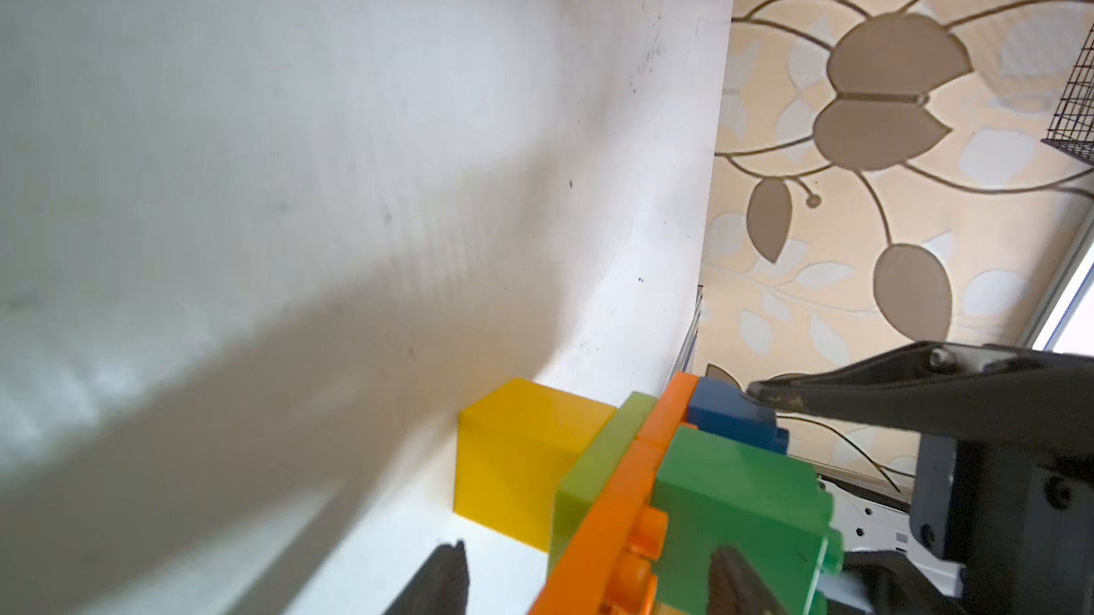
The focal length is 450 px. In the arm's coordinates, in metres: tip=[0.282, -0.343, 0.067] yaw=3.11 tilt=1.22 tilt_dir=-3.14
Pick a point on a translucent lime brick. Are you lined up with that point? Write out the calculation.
Translucent lime brick: at (601, 464)
Going straight down, the gripper lands at: (403, 504)
Offset right in the picture ≈ 0.020 m
Offset up in the picture ≈ 0.009 m
Picture right, in the arm's axes = (cos(yaw), sin(yaw)) = (cos(3.11), sin(3.11)) = (-1.000, 0.032)
Picture up, in the arm's axes = (-sin(yaw), cos(yaw)) = (-0.032, -1.000)
Move = offset right × picture right + offset up × picture up = 0.020 × (-1.000, 0.032) + 0.009 × (-0.032, -1.000) = (-0.020, -0.008) m
Target = tip + move = (0.282, -0.343) + (-0.020, -0.008) = (0.262, -0.351) m
Length of the move = √((-0.020)² + (-0.008)²) = 0.022 m
Lined up (within 0.02 m)? 0.022 ≥ 0.02, so no
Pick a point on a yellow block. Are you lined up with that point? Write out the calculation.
Yellow block: at (511, 451)
Going straight down, the gripper lands at: (403, 504)
Offset right in the picture ≈ 0.022 m
Offset up in the picture ≈ 0.004 m
Picture right, in the arm's axes = (cos(yaw), sin(yaw)) = (cos(3.11), sin(3.11)) = (-1.000, 0.032)
Picture up, in the arm's axes = (-sin(yaw), cos(yaw)) = (-0.032, -1.000)
Move = offset right × picture right + offset up × picture up = 0.022 × (-1.000, 0.032) + 0.004 × (-0.032, -1.000) = (-0.022, -0.003) m
Target = tip + move = (0.282, -0.343) + (-0.022, -0.003) = (0.260, -0.346) m
Length of the move = √((-0.022)² + (-0.003)²) = 0.022 m
Lined up (within 0.02 m)? 0.022 ≥ 0.02, so no
